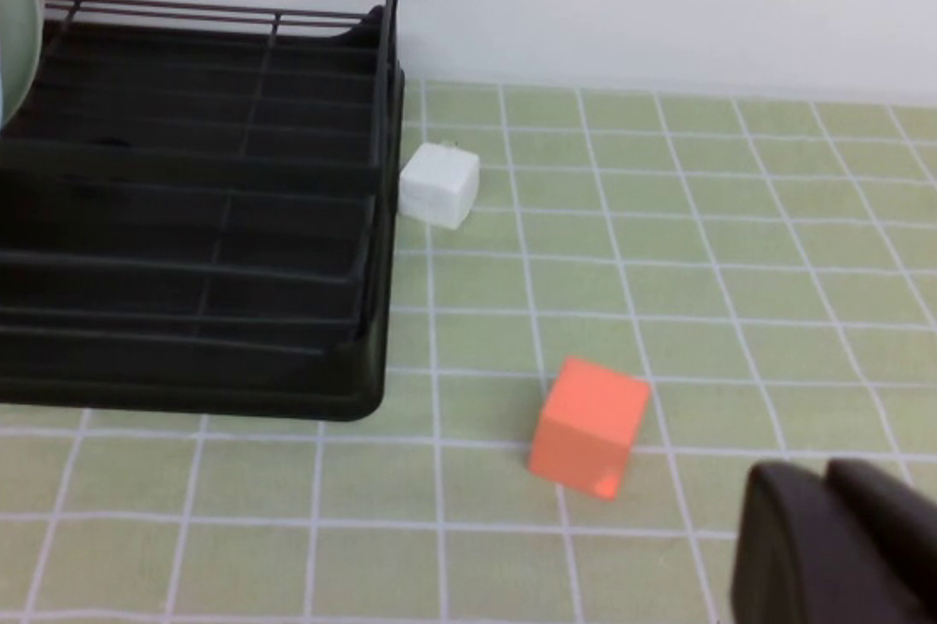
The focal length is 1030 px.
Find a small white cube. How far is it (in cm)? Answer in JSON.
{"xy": [439, 184], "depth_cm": 56.2}
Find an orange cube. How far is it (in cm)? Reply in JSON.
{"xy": [589, 424], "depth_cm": 41.4}
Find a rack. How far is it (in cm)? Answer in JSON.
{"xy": [208, 220], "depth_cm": 55.1}
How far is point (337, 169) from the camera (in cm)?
40.1
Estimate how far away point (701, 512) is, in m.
0.439
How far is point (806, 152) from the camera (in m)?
0.665
